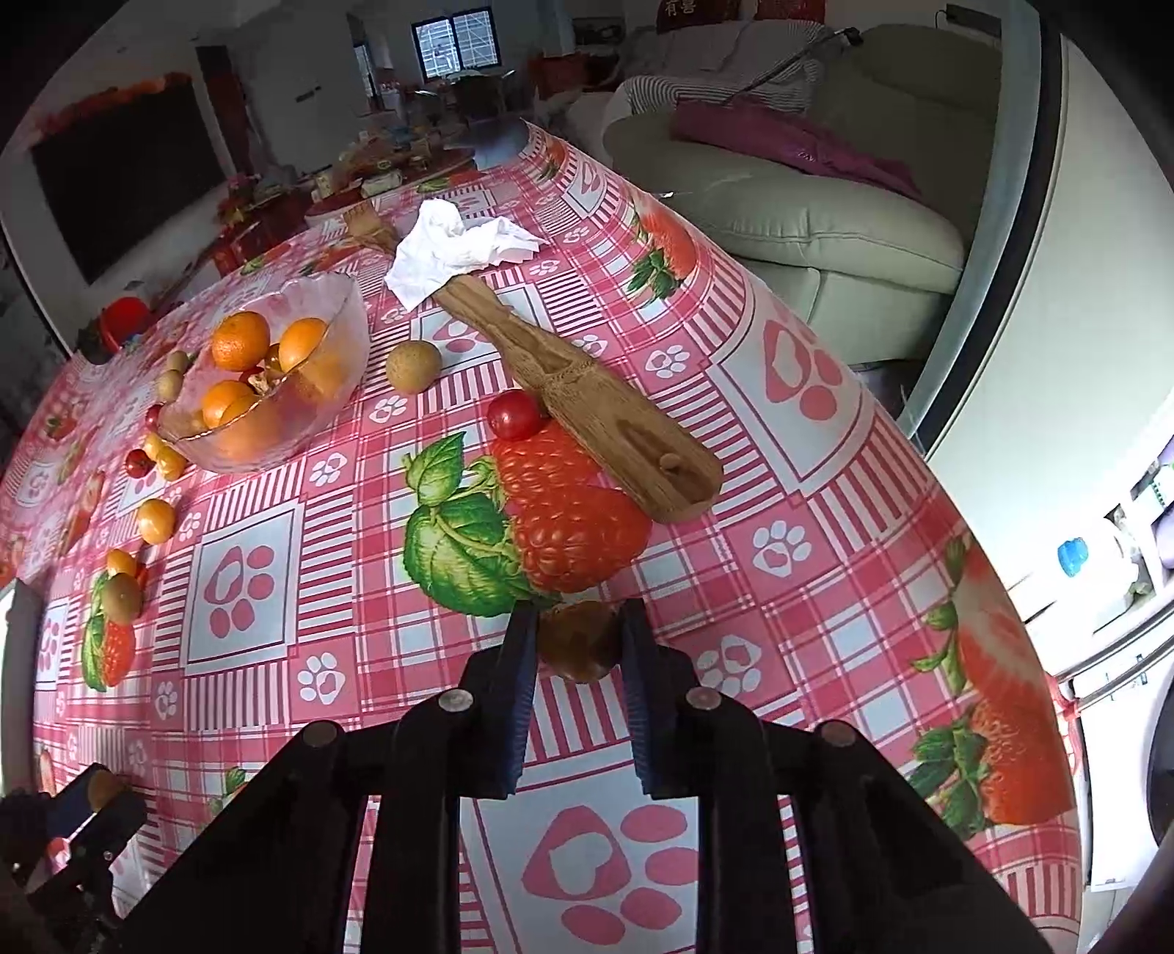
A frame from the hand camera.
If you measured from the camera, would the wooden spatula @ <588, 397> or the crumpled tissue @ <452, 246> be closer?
wooden spatula
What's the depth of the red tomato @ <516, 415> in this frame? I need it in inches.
6.4
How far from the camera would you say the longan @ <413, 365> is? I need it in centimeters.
18.6
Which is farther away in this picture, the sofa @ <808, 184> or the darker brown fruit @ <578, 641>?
sofa
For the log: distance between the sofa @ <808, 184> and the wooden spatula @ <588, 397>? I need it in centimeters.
58.1
